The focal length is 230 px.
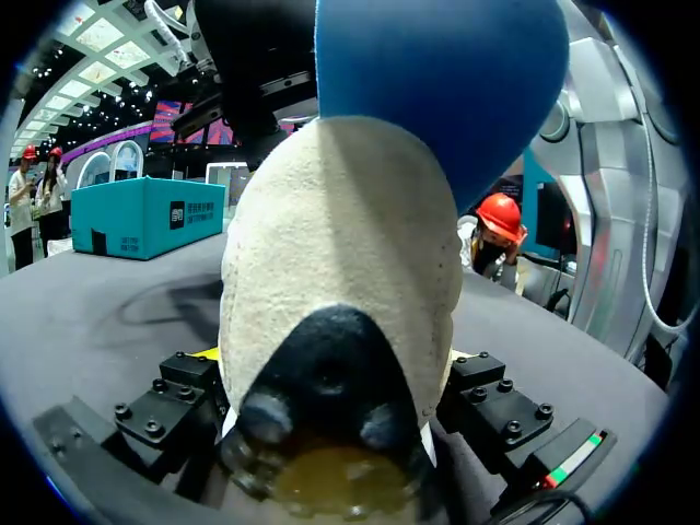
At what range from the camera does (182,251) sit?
37.7 centimetres

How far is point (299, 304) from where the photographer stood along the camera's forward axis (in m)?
0.049

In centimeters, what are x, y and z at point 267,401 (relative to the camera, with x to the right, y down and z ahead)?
(-1.7, 3.2, 4.3)

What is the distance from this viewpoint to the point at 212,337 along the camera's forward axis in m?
0.146

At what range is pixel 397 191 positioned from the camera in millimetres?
53

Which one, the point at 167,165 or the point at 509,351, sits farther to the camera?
the point at 167,165

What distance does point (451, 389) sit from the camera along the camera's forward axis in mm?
68

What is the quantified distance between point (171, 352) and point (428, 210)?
6.63 inches

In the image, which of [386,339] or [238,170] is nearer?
[386,339]

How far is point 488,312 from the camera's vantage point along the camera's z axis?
234 millimetres

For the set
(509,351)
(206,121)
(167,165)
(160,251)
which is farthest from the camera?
(167,165)

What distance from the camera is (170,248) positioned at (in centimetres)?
35.8

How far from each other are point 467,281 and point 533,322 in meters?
0.158

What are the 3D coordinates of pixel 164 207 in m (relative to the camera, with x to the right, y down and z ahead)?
(-0.323, -0.099, 0.321)

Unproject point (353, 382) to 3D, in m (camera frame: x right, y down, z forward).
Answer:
(0.002, 0.026, 0.045)

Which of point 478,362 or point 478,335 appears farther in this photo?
point 478,335

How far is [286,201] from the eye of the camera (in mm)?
53

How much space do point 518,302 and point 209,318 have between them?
389 mm

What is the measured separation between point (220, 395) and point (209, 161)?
6.766m

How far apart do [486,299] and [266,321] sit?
316 mm

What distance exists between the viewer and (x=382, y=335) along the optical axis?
4.8cm

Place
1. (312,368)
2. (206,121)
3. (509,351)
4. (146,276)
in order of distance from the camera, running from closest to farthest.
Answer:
(312,368), (206,121), (509,351), (146,276)

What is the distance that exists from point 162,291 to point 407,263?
0.265 metres
